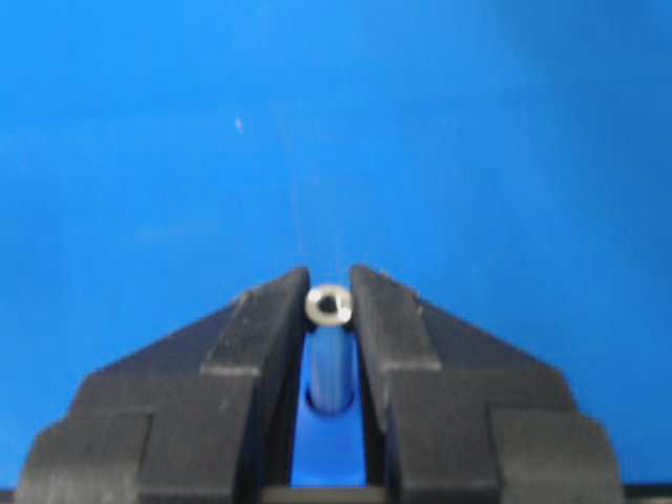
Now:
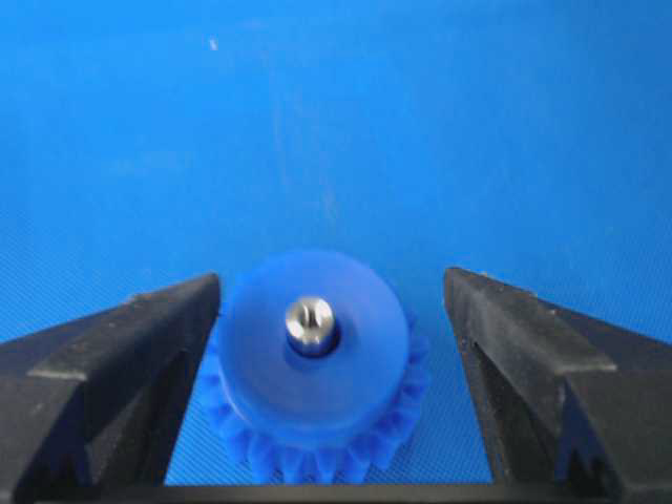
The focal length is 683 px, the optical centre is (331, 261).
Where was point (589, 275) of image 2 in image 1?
[583, 338]
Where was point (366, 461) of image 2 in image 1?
out of view
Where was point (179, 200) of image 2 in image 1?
[202, 262]
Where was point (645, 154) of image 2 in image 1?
[635, 223]
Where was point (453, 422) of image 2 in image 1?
hidden
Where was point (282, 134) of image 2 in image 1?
[298, 201]
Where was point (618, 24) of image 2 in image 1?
[611, 99]
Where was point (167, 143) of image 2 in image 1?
[192, 209]
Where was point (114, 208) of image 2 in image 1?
[143, 270]
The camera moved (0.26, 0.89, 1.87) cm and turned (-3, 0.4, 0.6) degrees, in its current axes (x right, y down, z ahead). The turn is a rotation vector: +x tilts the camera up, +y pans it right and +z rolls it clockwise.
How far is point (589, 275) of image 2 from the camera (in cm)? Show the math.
In image 1: (583, 338)
Lens distortion: small
Corrected for the turn = (583, 338) rotated by (3, -0.4, -0.6) degrees = (577, 299)
Parallax in y = 299 - 275 = 24 px
Pixels from centre = 299 - 261 = 38 px
Depth = (focal length × move down - pixels from centre × move ahead) / parallax = (683 × 0.89 - 38 × 1.87) / 24 = (607.87 - 71.06) / 24 = 536.81 / 24 = 22.4 cm
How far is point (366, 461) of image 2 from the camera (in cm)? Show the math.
In image 1: out of view, so can't triangulate
Depth by eye ≈ 17.0 cm
